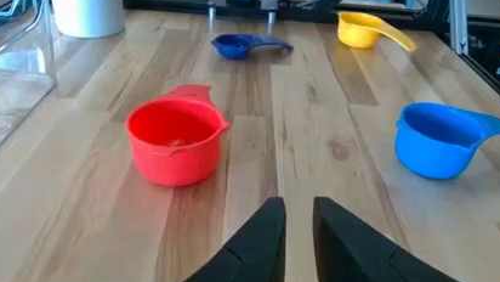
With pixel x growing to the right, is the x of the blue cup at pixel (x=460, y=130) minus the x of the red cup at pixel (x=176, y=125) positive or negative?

positive

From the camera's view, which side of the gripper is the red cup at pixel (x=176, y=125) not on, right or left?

right

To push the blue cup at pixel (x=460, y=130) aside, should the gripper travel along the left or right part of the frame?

right

